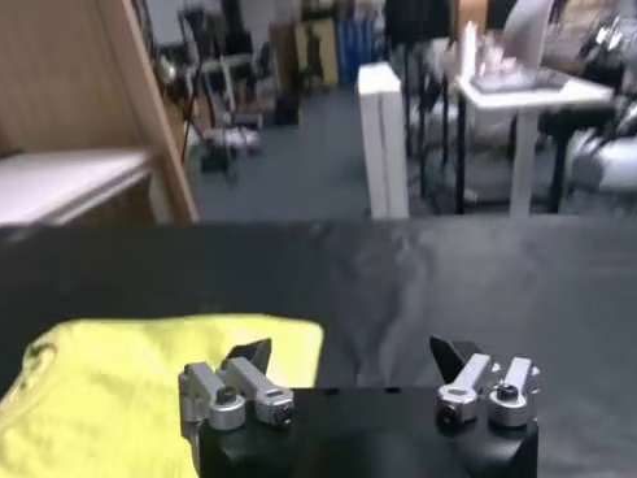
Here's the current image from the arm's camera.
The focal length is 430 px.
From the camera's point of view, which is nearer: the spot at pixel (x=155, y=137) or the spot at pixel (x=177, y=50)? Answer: the spot at pixel (x=155, y=137)
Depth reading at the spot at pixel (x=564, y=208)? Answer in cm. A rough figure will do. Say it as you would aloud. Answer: two hundred thirty-four centimetres
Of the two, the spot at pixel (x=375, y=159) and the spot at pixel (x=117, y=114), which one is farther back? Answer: the spot at pixel (x=117, y=114)
